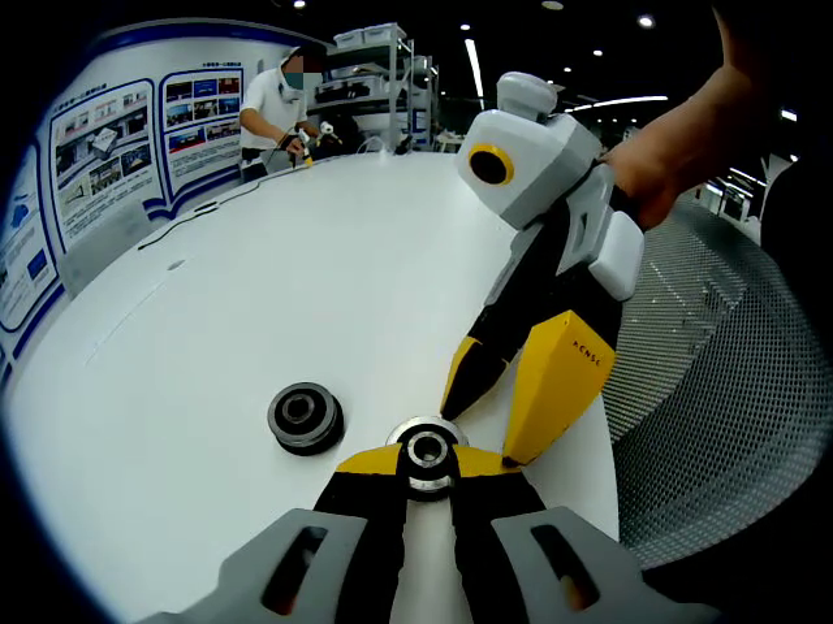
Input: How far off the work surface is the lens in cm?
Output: Roughly 14.6 centimeters
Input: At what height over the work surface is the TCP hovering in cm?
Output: Roughly 2.7 centimeters
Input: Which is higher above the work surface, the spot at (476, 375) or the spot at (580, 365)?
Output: The spot at (580, 365)
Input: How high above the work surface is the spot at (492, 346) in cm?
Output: Roughly 4.3 centimeters
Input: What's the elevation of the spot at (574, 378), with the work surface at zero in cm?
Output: Roughly 8.8 centimeters
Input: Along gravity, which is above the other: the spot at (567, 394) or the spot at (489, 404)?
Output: The spot at (567, 394)
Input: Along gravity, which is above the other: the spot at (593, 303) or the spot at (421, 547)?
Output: The spot at (593, 303)
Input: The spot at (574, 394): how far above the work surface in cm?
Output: Roughly 8.5 centimeters
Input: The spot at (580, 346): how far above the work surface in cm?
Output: Roughly 9.5 centimeters
